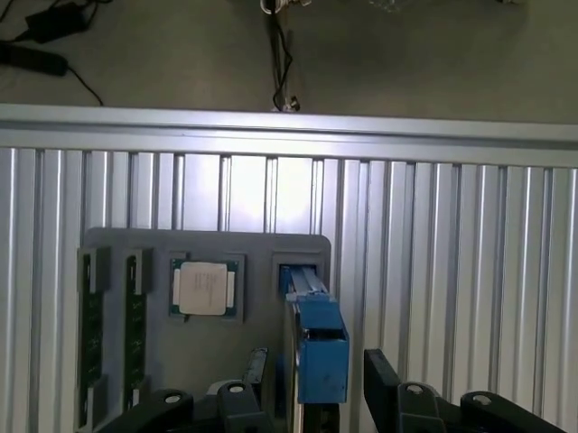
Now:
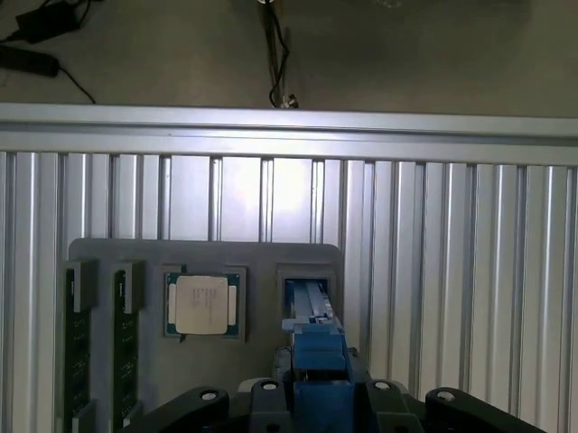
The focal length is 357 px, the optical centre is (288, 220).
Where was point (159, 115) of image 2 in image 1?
[173, 116]
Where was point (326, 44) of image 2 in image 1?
[328, 49]
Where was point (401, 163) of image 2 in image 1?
[393, 163]
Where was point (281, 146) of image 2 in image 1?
[284, 146]
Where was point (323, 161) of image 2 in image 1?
[323, 161]
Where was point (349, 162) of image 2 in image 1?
[346, 162]
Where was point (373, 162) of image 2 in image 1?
[368, 162]
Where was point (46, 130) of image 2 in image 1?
[70, 128]
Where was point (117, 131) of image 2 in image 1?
[135, 129]
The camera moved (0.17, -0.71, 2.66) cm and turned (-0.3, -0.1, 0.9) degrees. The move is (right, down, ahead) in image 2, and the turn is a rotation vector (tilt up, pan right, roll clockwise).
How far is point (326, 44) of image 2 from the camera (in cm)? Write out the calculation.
Same point in image 1: (328, 49)
Lens distortion: small
Corrected for the turn = (328, 49) rotated by (0.3, 0.1, -0.9) degrees = (326, 46)
Parallax in y = 46 - 44 = 2 px, too small to triangulate
Depth by eye: about 112.1 cm
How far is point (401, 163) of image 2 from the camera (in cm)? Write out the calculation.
Same point in image 1: (393, 163)
Lens distortion: small
Corrected for the turn = (393, 163) rotated by (0.3, 0.1, -0.9) degrees = (393, 159)
Parallax in x = 393 - 401 = -8 px, too small to triangulate
Depth by eye: about 27.9 cm
